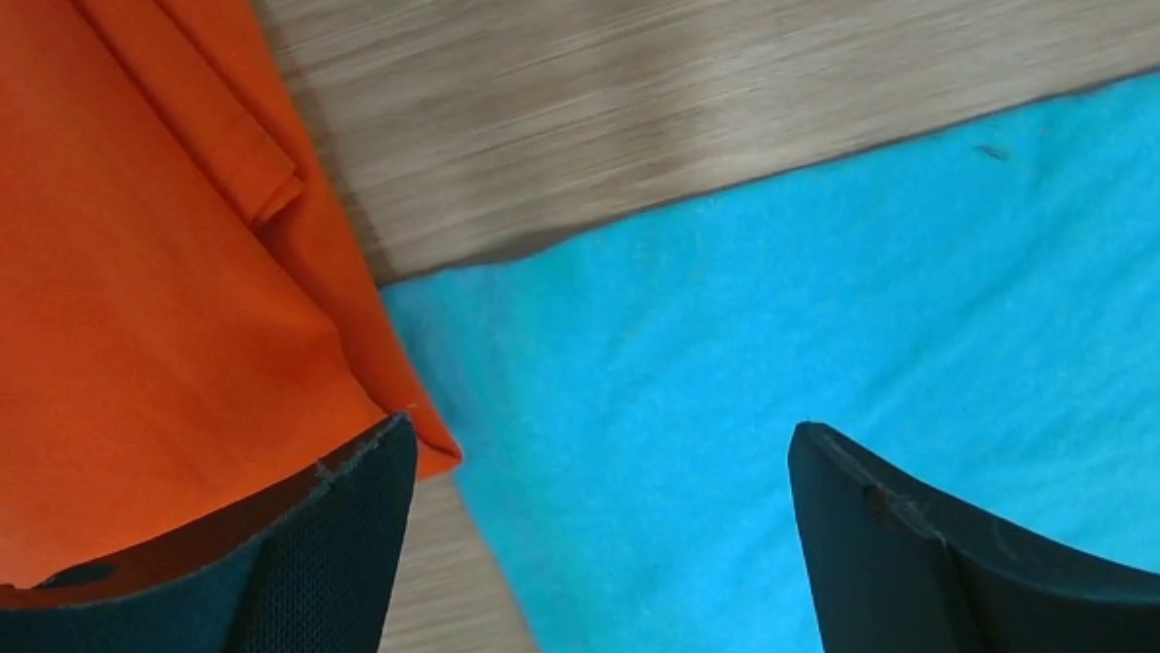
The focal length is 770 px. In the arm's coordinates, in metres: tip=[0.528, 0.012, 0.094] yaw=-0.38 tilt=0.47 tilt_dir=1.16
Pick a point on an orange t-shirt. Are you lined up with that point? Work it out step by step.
Orange t-shirt: at (197, 336)
Going straight down, the gripper lands at: (606, 287)
Offset right in the picture ≈ -0.109 m
Offset up in the picture ≈ -0.005 m
Picture right, in the arm's axes = (cos(yaw), sin(yaw)) = (cos(-0.38), sin(-0.38)) = (0.929, -0.371)
Picture up, in the arm's axes = (-sin(yaw), cos(yaw)) = (0.371, 0.929)
Move = offset right · picture right + offset up · picture up = -0.109 · (0.929, -0.371) + (-0.005) · (0.371, 0.929) = (-0.103, 0.036) m
New position = tip + move = (0.528, 0.012) + (-0.103, 0.036) = (0.425, 0.048) m
Distance to move = √((-0.103)² + 0.036²) = 0.109 m
Lined up (within 0.02 m)? 0.109 ≥ 0.02, so no
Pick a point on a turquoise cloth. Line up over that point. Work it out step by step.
Turquoise cloth: at (1003, 297)
Going straight down, the gripper lands at: (606, 287)
Offset right in the picture ≈ 0.119 m
Offset up in the picture ≈ -0.003 m
Picture right, in the arm's axes = (cos(yaw), sin(yaw)) = (cos(-0.38), sin(-0.38)) = (0.929, -0.371)
Picture up, in the arm's axes = (-sin(yaw), cos(yaw)) = (0.371, 0.929)
Move = offset right · picture right + offset up · picture up = 0.119 · (0.929, -0.371) + (-0.003) · (0.371, 0.929) = (0.109, -0.047) m
New position = tip + move = (0.528, 0.012) + (0.109, -0.047) = (0.637, -0.035) m
Distance to move = √(0.109² + (-0.047)²) = 0.119 m
Lined up before moving (within 0.02 m)? 0.119 ≥ 0.02, so no
